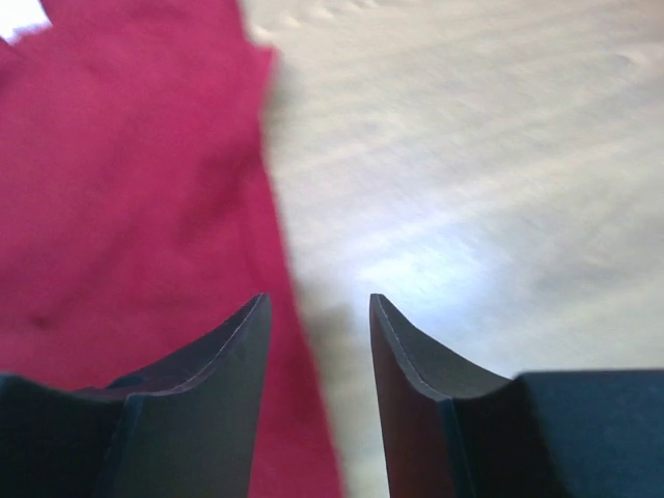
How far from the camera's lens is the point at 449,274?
21.1cm

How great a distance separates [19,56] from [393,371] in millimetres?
247

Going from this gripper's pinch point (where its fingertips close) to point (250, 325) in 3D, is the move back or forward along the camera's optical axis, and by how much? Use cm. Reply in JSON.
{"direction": "back", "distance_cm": 3.4}

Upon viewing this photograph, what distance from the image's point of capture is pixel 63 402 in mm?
41

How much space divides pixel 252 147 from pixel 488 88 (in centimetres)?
13.6

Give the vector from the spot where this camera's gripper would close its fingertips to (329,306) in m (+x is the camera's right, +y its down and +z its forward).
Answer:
(0.003, 0.008, 0.058)

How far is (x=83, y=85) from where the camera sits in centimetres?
20.9

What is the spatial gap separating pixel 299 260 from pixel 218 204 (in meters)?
0.049

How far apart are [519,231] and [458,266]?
0.039 metres

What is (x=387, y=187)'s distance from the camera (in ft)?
0.712

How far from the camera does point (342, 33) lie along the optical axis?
0.753ft

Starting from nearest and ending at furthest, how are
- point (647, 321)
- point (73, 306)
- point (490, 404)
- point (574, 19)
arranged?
point (490, 404) < point (73, 306) < point (647, 321) < point (574, 19)

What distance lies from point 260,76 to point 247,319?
0.142 metres

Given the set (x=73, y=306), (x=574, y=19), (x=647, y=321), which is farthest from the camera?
(x=574, y=19)

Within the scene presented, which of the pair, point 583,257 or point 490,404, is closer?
point 490,404

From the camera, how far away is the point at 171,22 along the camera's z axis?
0.218 meters

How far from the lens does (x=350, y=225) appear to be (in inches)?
8.39

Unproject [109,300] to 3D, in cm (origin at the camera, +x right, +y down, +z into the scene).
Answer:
(-10.8, 2.4, 19.4)

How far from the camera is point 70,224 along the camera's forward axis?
0.652 feet

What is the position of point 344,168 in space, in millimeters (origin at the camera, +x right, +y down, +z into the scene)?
(5, -44, 218)

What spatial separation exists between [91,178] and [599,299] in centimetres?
26.9

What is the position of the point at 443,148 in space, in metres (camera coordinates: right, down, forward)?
(0.059, -0.056, 0.222)

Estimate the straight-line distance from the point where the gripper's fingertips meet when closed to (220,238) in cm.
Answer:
7.6

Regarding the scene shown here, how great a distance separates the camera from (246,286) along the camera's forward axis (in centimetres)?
19.9

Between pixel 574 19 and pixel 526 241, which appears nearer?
pixel 526 241

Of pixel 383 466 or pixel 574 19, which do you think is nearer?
pixel 383 466

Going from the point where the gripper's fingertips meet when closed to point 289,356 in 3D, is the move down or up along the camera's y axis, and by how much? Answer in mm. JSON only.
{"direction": "down", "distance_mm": 31}
